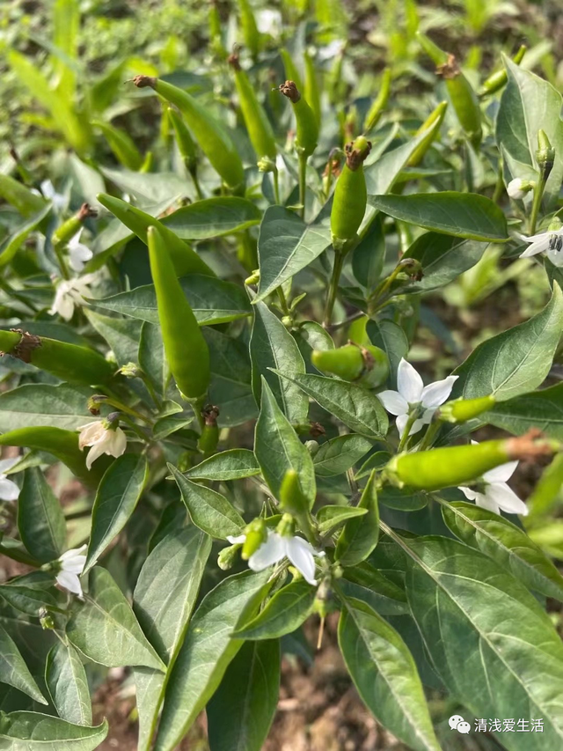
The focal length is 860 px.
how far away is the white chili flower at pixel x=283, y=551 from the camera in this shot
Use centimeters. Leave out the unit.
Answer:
19.0
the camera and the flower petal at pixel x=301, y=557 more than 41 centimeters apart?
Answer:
No.
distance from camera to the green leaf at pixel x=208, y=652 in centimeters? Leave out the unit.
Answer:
20.0
